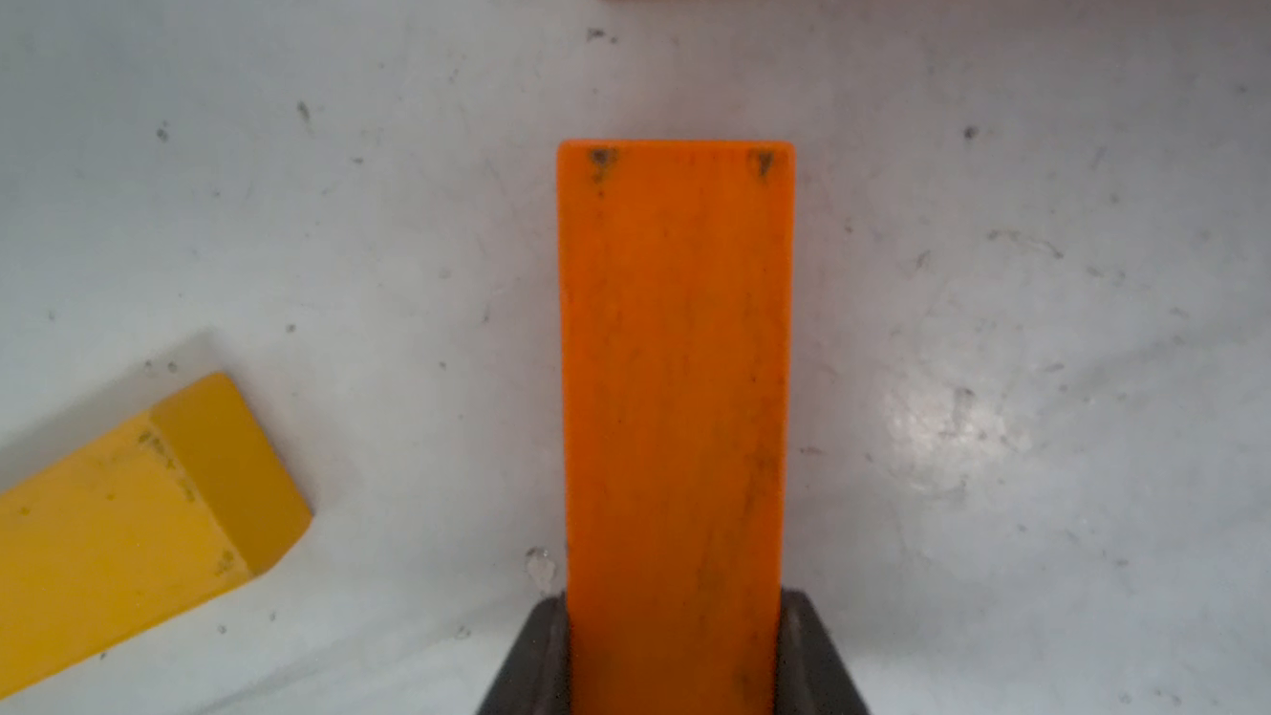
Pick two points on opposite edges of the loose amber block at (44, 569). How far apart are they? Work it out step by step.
Real size ≈ 2.8 cm
Edges: (1, 494), (93, 655)
Size in pixels = √((93 − 1)² + (655 − 494)²) = 185 px
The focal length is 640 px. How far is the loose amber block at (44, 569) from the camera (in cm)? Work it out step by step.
Distance = focal length × real size / size in pixels = 640 × 2.8 / 185 = 9.7 cm
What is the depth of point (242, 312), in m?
0.101
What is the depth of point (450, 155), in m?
0.093
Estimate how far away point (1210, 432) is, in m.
0.091
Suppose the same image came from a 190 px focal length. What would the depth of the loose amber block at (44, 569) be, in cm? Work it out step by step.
Distance = focal length × real size / size in pixels = 190 × 2.8 / 185 = 2.9 cm
